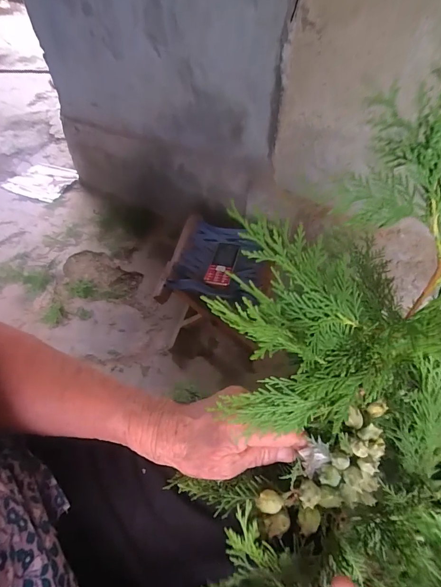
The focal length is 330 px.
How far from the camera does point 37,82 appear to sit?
2.02 metres

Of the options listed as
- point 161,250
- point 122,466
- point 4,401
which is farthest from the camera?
point 161,250

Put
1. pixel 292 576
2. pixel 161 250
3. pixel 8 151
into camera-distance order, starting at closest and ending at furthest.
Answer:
1. pixel 292 576
2. pixel 161 250
3. pixel 8 151

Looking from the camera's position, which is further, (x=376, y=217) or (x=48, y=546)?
(x=48, y=546)

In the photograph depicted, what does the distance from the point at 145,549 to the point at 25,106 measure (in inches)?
93.65

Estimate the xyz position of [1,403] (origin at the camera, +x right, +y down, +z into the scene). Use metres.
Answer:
(-0.173, 0.086, 0.257)

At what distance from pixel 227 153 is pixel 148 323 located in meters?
0.54

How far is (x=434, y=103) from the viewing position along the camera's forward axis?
0.532 feet

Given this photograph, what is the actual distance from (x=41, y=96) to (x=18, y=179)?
2.999ft

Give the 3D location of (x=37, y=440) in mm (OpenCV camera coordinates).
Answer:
(-160, 129, 287)

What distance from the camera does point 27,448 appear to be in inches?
11.07

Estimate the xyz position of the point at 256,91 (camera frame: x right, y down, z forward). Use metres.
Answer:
(0.090, -0.514, 0.854)

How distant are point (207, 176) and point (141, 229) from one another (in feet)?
0.92

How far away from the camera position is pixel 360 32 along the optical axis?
652 millimetres

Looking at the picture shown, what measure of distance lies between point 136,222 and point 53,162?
2.043 feet

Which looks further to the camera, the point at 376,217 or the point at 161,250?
the point at 161,250

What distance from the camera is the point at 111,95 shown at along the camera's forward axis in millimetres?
1041

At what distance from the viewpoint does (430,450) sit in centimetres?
28.3

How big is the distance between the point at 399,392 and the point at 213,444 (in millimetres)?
163

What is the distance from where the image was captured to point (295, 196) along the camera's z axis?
34.44 inches

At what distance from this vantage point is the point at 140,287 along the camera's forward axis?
99.6 cm

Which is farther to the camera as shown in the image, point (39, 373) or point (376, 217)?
point (39, 373)

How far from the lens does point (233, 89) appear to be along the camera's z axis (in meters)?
1.12
